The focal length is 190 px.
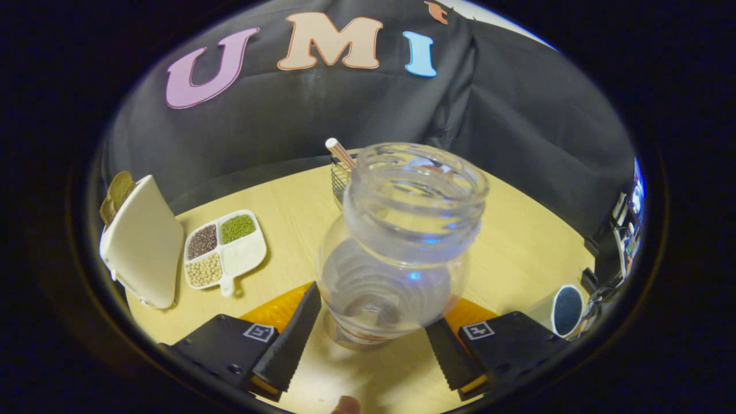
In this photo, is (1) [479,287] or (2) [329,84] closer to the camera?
(1) [479,287]

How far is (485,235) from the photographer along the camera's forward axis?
29.8cm

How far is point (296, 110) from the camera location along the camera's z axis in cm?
44.0

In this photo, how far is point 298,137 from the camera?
19.71 inches

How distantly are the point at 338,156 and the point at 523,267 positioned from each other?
33.4 cm

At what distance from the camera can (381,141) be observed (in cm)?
67.2

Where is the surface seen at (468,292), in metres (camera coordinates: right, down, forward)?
(0.125, 0.116, 0.201)

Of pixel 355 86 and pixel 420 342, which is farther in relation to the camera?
pixel 355 86

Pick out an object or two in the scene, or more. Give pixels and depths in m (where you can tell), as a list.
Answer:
- white divided dish (224,248): 0.210 m
- white cup (566,310)
- wooden table (517,253): 0.254 m
- white tilted container (144,241)
- orange coaster (276,310): 0.091 m
- wire basket (340,181)

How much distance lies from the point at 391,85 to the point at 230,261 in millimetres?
747

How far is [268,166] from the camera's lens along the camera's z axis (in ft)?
1.650

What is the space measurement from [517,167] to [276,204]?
44.26 inches

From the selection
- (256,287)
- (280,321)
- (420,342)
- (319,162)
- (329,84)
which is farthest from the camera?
(319,162)

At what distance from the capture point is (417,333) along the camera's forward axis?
0.153 meters

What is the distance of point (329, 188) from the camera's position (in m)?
0.381

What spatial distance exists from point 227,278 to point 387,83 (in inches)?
29.98

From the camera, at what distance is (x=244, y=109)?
0.346m

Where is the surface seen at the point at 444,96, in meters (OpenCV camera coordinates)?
(0.348, -0.649, 0.687)
